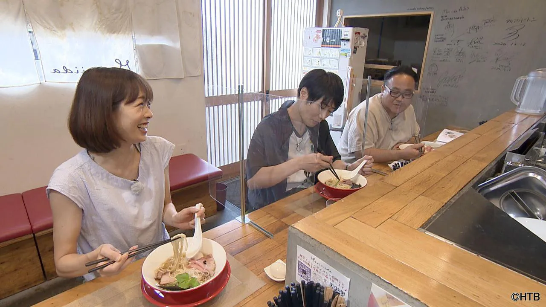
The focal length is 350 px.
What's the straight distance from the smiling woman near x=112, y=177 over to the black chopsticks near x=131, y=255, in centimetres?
Looks like 26.3 centimetres.
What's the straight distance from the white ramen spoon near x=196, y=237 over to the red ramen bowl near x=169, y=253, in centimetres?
Looks like 7.4 centimetres.
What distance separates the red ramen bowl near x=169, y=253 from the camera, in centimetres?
85.4 centimetres.
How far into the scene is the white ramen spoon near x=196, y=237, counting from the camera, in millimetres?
Depth: 878 millimetres.
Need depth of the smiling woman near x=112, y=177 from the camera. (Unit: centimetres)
Roughly 95.5 centimetres.
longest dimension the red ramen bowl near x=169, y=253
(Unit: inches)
Maybe 8.0 inches.
